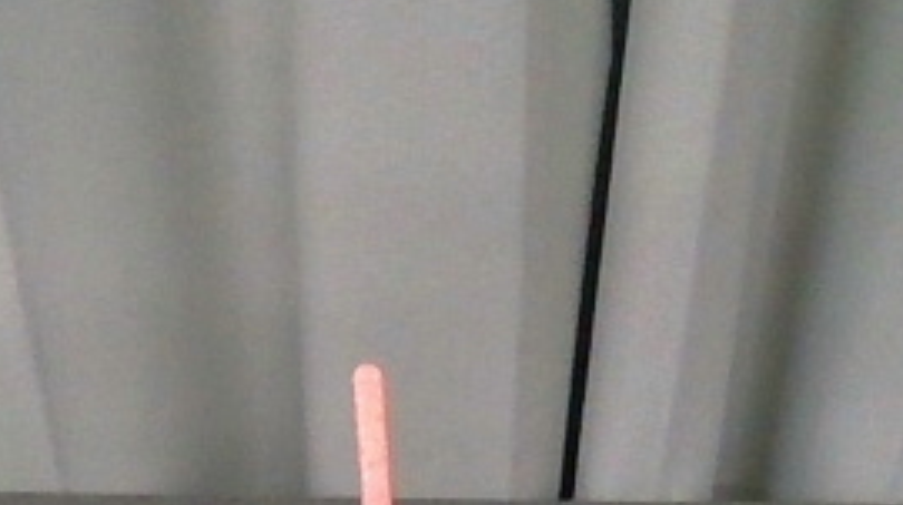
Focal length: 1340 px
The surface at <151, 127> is 18.1 cm above the table.
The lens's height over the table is 35.5 cm.
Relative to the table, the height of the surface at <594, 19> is 22.4 cm.
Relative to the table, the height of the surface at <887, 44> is 21.2 cm.
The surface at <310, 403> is 4.5 cm above the table.
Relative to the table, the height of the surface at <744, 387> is 4.3 cm.
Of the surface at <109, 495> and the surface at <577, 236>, the surface at <577, 236> is higher.
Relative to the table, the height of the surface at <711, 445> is 2.3 cm.
